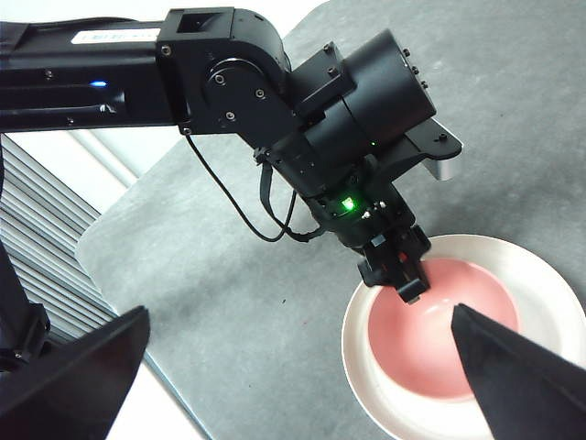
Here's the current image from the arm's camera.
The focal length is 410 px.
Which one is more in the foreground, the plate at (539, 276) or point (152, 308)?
plate at (539, 276)
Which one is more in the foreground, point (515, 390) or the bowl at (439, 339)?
point (515, 390)
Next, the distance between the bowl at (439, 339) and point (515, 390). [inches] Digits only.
11.8
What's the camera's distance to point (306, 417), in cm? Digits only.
39.2
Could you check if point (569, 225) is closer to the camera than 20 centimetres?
No
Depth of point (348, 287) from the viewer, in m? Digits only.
0.459
